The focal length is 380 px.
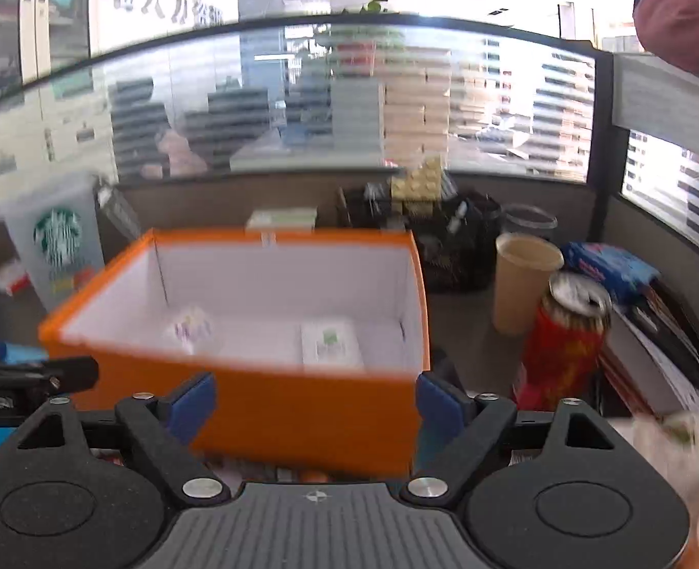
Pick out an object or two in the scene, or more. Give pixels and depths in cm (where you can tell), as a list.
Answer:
- paper cup [523, 281]: 36.0 cm
- red can [567, 350]: 24.9 cm
- black mesh organizer [436, 232]
- printed label [331, 346]: 35.2 cm

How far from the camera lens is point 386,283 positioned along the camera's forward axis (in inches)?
15.47

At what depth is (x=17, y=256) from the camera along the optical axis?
57.5 cm

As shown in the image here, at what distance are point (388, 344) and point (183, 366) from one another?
223 mm

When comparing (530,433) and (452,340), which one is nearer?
(530,433)

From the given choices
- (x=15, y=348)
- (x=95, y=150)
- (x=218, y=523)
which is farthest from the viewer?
(x=95, y=150)

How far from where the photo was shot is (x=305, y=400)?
0.211 m

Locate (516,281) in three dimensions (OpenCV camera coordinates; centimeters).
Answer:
(17.1, -0.3, 36.5)

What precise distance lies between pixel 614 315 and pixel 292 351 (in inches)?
13.91

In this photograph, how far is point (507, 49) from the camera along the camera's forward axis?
428 millimetres

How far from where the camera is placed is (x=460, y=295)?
0.478 m

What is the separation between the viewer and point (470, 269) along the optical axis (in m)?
0.466

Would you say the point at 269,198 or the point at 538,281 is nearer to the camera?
the point at 538,281

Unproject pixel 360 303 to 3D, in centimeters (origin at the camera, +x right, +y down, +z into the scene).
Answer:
(1.1, 2.0, 40.7)

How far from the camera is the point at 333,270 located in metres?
0.390

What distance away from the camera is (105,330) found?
0.308 m

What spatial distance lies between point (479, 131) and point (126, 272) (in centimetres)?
48.3

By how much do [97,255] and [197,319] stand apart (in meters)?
0.235
